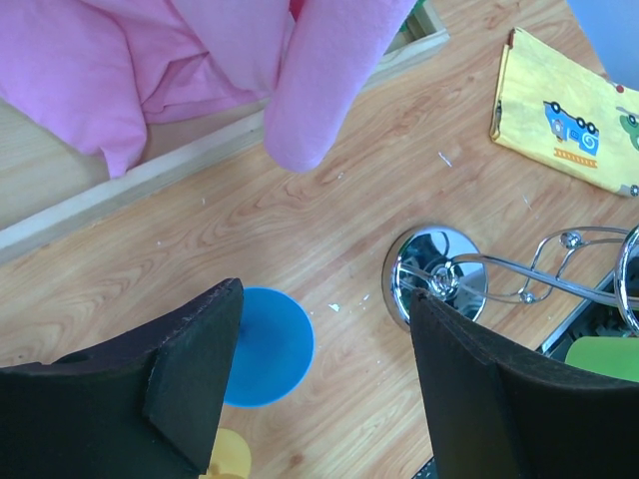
- the point at [449, 128] depth: 54cm.
- the point at [228, 184] depth: 44cm.
- the point at [487, 98] depth: 57cm.
- the point at [196, 416] depth: 10cm.
- the point at [322, 418] depth: 44cm.
